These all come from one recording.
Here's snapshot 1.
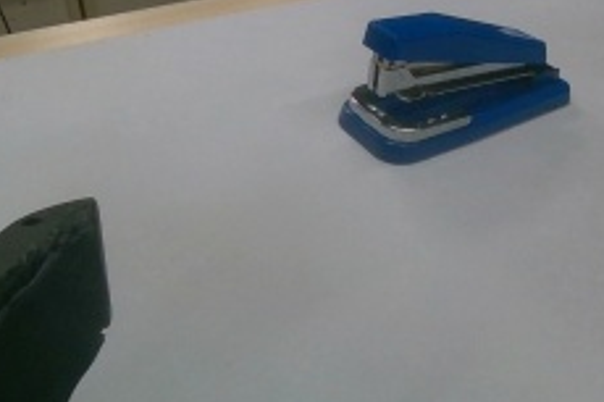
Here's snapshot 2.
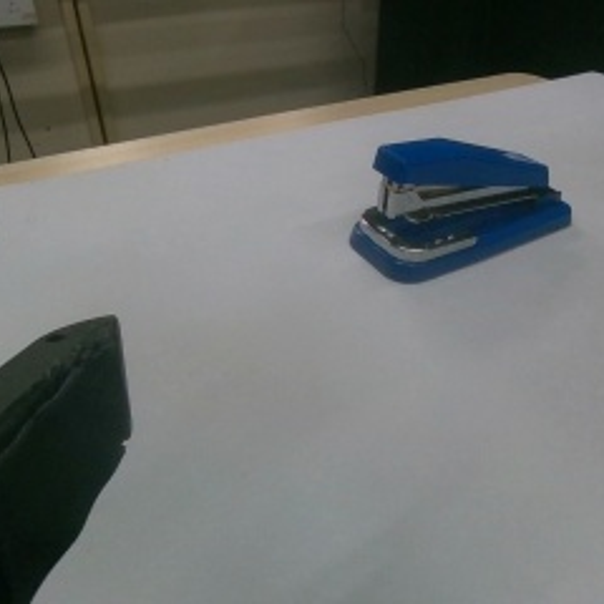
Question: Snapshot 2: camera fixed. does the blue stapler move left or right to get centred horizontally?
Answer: left

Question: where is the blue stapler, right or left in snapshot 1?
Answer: right

